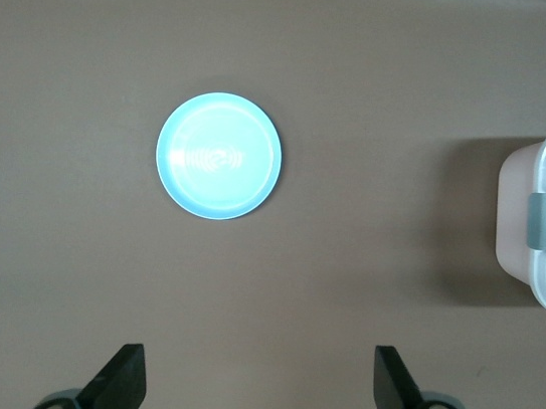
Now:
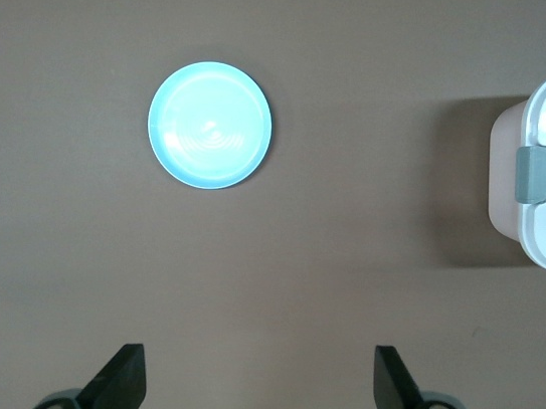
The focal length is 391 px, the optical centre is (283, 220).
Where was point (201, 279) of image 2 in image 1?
[203, 310]
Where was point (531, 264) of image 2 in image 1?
[537, 305]
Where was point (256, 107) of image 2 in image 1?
[266, 138]
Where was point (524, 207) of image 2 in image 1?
[536, 253]
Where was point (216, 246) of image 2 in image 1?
[220, 277]
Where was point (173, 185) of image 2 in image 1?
[179, 213]
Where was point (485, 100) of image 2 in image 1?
[494, 140]
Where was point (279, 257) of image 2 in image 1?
[283, 290]
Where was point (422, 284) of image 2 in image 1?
[428, 322]
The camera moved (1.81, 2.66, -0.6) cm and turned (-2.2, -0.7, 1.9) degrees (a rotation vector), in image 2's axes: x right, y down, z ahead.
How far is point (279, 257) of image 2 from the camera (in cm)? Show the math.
In image 1: (283, 290)
Lens distortion: small
Without the rotation = (283, 290) rotated by (2.2, 0.7, -1.9) degrees = (290, 274)
Disparity in y = 274 − 257 = 17 px
Pixels from centre = 274 − 220 = 54 px
Depth = (focal length × move down − pixels from centre × move ahead) ÷ disparity = (391 × 2.66 − 54 × (-0.6)) ÷ 17 = (1040.06 − (-32.4)) ÷ 17 = 1072.46 ÷ 17 = 63.1 cm
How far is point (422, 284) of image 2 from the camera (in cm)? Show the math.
In image 1: (428, 322)
Lens distortion: small
Without the rotation = (428, 322) rotated by (2.2, 0.7, -1.9) degrees = (435, 302)
Disparity in y = 302 − 284 = 18 px
Pixels from centre = 302 − 220 = 82 px
Depth = (focal length × move down − pixels from centre × move ahead) ÷ disparity = (391 × 2.66 − 82 × (-0.6)) ÷ 18 = (1040.06 − (-49.2)) ÷ 18 = 1089.26 ÷ 18 = 60.5 cm
